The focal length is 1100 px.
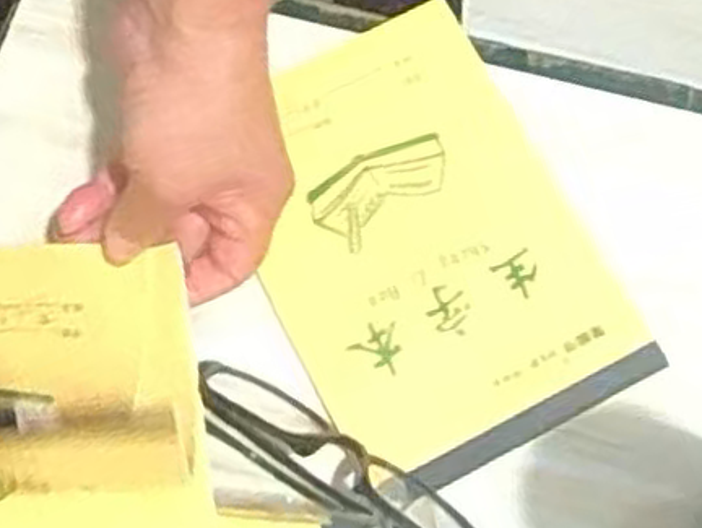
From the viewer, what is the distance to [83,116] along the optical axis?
1.587 feet

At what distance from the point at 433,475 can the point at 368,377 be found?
0.150ft

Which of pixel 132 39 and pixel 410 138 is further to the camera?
pixel 410 138

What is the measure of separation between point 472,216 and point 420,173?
1.14 inches

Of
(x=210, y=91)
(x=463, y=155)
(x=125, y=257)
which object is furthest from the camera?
(x=463, y=155)

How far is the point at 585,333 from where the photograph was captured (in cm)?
44.4

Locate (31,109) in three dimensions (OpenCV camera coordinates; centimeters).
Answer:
(-14.1, -6.8, 48.6)

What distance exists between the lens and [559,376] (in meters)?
0.44

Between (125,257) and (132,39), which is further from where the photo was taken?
(125,257)

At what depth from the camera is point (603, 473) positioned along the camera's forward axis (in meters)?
0.43

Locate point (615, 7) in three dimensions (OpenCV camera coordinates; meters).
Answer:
(0.281, -0.273, 1.153)

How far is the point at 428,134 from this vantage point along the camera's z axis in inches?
18.46

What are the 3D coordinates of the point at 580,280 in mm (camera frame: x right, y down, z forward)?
(94, 7, 450)

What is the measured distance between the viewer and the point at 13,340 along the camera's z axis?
16.73 inches

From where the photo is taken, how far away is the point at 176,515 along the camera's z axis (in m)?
0.40

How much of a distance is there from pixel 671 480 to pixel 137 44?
0.26 m

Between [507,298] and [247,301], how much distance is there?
4.20 inches

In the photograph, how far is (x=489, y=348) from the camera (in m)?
0.45

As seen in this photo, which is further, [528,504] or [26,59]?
[26,59]

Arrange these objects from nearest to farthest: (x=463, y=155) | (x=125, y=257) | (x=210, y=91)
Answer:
(x=210, y=91) → (x=125, y=257) → (x=463, y=155)

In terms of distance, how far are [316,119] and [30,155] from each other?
12.6 cm

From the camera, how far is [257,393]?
0.44m

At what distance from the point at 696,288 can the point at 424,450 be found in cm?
22.6
